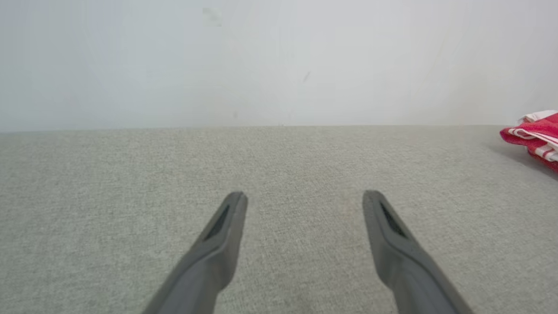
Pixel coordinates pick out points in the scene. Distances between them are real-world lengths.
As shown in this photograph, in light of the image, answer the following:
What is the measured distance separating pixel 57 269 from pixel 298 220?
0.403ft

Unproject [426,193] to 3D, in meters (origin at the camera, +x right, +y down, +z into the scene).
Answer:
(0.120, 0.030, 0.233)

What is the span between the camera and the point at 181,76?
455mm

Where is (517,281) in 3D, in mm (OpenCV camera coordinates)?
(143, 75, 165)

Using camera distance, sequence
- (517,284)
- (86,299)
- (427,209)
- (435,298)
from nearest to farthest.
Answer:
1. (435,298)
2. (86,299)
3. (517,284)
4. (427,209)

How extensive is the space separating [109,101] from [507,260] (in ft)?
1.642

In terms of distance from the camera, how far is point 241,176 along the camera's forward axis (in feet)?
0.711

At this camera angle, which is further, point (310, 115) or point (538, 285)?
point (310, 115)

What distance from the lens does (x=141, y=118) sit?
471 mm

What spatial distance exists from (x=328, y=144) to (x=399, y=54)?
37.9 centimetres

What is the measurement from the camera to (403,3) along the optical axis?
1.650 feet

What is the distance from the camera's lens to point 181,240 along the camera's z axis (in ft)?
0.513

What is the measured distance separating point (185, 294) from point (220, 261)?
0.044 ft

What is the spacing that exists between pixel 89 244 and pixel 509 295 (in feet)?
0.745

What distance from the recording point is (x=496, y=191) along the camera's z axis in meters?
0.256

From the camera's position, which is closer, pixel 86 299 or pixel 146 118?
pixel 86 299

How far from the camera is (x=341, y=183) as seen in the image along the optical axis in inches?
8.90

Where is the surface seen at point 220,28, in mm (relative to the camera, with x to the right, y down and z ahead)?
(-87, -190, 435)

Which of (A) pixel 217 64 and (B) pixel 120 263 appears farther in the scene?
(A) pixel 217 64

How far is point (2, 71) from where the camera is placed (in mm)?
382

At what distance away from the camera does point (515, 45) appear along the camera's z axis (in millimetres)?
630

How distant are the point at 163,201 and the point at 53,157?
0.340 ft

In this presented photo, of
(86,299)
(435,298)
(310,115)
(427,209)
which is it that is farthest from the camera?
(310,115)
